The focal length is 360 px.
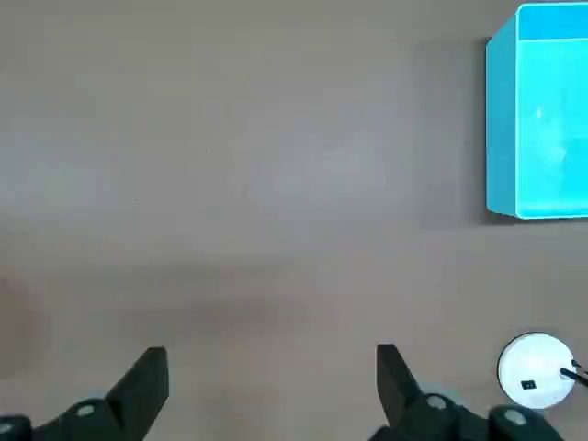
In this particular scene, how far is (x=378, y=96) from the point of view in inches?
24.42

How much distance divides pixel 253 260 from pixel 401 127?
0.35m

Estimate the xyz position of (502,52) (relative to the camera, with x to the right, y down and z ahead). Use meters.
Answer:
(0.328, -0.268, 0.559)

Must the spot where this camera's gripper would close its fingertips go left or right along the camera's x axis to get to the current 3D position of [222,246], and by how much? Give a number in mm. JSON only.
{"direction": "left", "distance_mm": 120}

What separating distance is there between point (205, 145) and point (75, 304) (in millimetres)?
368

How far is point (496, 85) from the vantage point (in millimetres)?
578

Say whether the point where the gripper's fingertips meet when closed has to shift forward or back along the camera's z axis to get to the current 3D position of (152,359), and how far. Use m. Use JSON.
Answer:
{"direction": "back", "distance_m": 0.026}

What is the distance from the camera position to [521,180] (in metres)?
0.63

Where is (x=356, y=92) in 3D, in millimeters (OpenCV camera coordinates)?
(108, -227, 620)

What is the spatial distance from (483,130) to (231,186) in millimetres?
457

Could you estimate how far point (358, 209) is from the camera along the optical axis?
2.069 feet

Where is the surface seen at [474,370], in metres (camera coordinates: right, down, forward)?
(0.329, 0.273, 0.648)

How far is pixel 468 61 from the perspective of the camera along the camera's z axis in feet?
2.03

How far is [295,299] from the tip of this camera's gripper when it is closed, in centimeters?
49.0

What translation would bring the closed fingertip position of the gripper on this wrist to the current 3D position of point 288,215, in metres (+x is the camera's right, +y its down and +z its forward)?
(-0.004, -0.066, 0.475)

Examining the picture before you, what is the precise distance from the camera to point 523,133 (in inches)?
24.66

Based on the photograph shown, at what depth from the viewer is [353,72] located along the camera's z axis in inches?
24.32

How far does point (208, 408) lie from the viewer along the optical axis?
647 millimetres

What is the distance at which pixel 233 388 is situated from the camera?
64.6 cm

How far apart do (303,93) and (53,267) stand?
1.772 ft

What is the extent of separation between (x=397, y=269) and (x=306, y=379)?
0.26m

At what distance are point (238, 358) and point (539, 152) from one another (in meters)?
0.65
